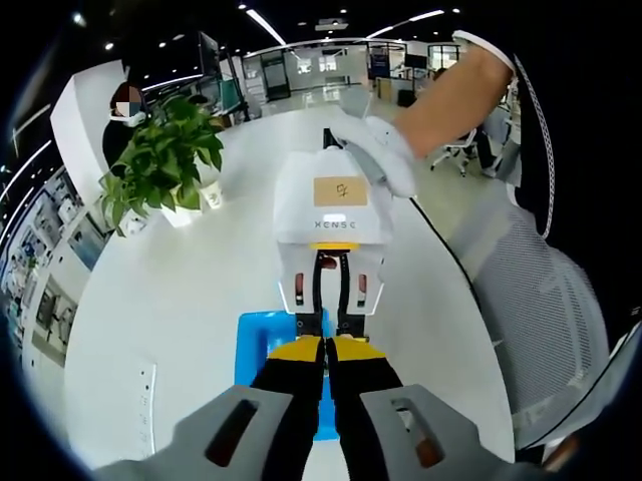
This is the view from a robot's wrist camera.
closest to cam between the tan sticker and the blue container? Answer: the tan sticker
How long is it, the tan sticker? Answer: ~25 mm
